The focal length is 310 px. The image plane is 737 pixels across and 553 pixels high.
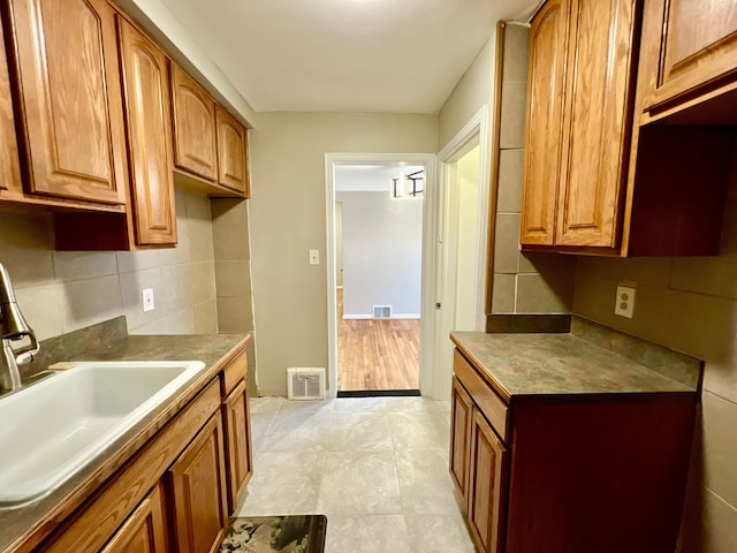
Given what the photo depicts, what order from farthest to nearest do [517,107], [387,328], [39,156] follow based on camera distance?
1. [387,328]
2. [517,107]
3. [39,156]

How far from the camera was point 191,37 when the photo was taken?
4.86ft

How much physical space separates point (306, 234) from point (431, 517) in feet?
6.33

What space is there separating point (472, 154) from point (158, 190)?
2.06 m

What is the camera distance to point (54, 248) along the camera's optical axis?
1.19 meters

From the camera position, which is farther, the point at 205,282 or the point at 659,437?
the point at 205,282

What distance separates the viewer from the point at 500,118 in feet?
4.78

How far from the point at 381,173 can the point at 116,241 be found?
11.7 ft

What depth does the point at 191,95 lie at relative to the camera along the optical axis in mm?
1594

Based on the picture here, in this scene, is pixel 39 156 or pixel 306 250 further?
pixel 306 250

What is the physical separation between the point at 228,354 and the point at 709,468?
1.66 meters

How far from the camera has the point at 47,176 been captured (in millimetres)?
867

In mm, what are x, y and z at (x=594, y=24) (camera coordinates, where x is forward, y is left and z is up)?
(1013, -729, 811)

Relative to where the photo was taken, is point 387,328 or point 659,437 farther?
point 387,328

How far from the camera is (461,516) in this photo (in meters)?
1.53

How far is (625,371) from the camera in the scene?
1120 millimetres

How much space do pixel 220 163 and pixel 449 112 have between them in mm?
1506

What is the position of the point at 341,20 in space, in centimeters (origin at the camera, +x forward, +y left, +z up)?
(137, 12, 112)

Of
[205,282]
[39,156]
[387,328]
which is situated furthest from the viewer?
[387,328]

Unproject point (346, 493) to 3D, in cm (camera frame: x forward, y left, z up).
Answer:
(166, 12, -115)

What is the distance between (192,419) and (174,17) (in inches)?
64.6

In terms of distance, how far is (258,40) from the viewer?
1514 millimetres

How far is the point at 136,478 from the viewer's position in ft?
2.61
